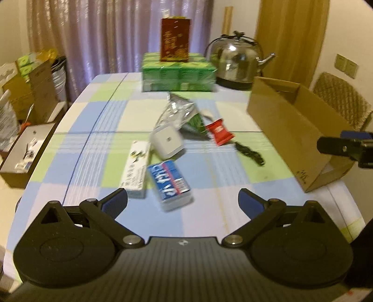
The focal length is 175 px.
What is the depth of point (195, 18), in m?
1.207
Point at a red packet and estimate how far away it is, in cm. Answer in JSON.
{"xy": [219, 131], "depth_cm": 41.6}
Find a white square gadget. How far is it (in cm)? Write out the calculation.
Location: (167, 141)
Opposite edges: (159, 127), (173, 156)
Size in the image = √((173 − 159)² + (156 − 127)²) = 32 px
Actual size ≈ 6.5 cm
Depth = focal length × actual size / size in the image = 175 × 6.5 / 32 = 35.5 cm
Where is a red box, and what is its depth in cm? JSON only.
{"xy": [175, 39], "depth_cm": 52.3}
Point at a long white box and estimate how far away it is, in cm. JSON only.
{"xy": [136, 167], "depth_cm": 30.7}
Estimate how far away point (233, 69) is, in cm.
64.1
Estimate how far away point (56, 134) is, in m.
0.396
